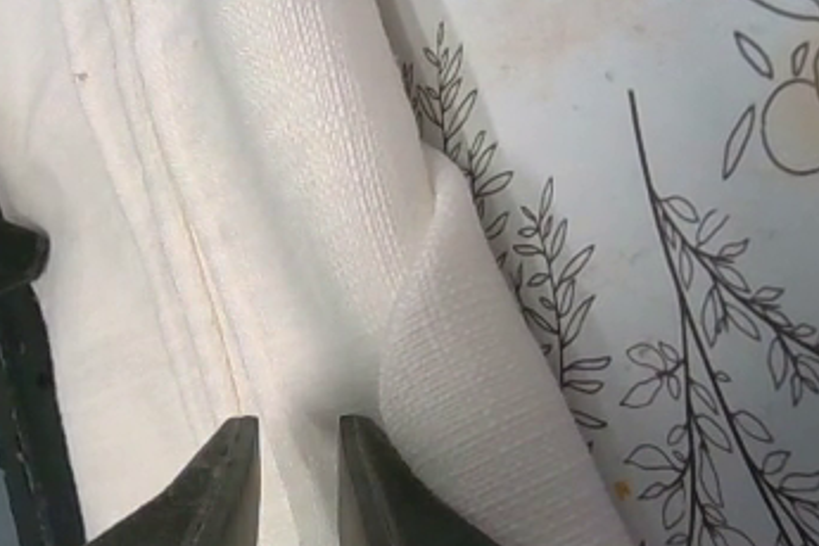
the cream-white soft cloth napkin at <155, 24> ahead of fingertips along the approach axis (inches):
2.7
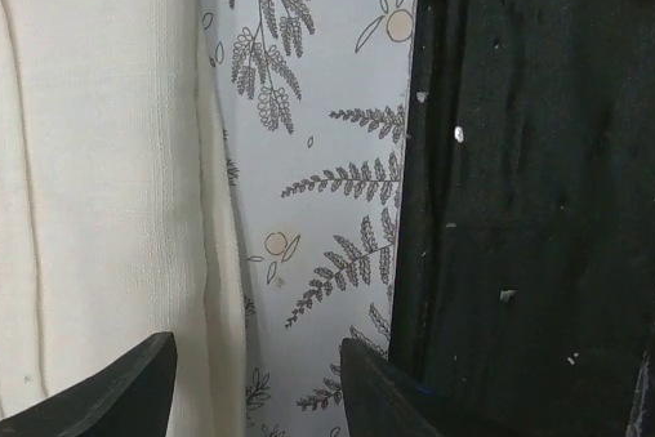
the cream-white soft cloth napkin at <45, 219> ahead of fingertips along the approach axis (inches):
1.9
